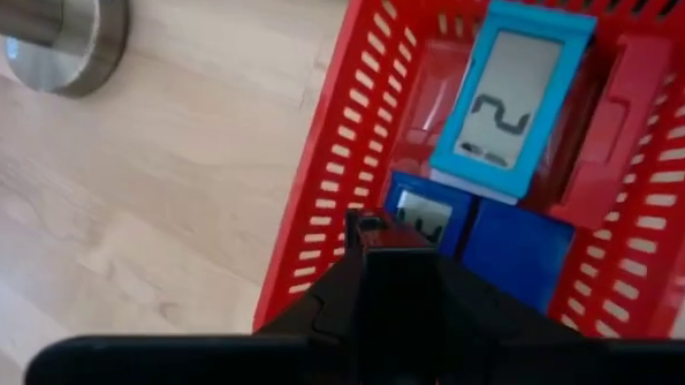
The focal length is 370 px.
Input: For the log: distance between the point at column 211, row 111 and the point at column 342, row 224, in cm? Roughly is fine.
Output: roughly 12 cm
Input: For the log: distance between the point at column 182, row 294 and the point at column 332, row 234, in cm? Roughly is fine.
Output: roughly 12 cm
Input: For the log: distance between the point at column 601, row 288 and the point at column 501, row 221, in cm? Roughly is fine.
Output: roughly 4 cm
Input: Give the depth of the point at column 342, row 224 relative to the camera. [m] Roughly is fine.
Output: roughly 0.16 m
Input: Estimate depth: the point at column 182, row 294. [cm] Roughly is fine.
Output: roughly 23 cm
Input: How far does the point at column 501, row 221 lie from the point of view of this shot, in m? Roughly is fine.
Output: roughly 0.13 m
